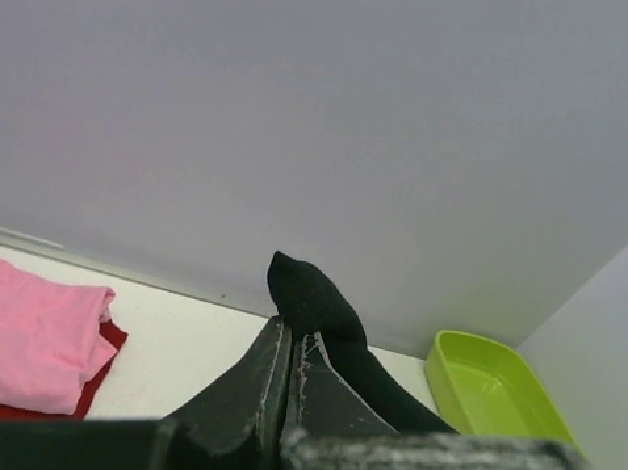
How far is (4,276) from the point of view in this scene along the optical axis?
68.4 centimetres

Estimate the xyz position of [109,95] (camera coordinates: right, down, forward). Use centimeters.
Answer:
(-27.6, -18.8, 70.8)

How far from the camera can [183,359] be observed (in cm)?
78.7

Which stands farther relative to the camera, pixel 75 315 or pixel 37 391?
pixel 75 315

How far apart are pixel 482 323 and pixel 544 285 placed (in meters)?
0.150

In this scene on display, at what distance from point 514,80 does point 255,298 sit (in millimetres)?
572

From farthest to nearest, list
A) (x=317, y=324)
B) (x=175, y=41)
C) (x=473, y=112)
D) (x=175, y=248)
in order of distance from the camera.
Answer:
(x=175, y=248), (x=473, y=112), (x=175, y=41), (x=317, y=324)

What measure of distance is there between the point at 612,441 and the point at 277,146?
81.1 centimetres

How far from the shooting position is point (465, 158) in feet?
2.756

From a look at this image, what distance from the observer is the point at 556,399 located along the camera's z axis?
3.491 feet

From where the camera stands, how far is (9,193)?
0.778 metres

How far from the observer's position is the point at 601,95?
80.0 centimetres

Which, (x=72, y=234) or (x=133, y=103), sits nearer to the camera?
(x=133, y=103)

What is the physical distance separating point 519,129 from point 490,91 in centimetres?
9.0

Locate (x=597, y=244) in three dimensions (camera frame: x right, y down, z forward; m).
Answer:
(0.553, 0.020, 1.006)

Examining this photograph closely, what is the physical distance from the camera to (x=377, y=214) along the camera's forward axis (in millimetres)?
890

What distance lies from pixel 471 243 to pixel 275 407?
0.925m

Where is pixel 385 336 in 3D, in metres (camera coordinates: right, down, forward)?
(0.153, 0.218, 1.092)

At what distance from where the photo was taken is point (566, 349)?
3.542 feet

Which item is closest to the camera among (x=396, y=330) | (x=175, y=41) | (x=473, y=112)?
(x=175, y=41)

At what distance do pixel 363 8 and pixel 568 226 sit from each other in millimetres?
571

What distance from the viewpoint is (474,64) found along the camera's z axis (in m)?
0.745

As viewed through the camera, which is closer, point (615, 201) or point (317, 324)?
point (317, 324)
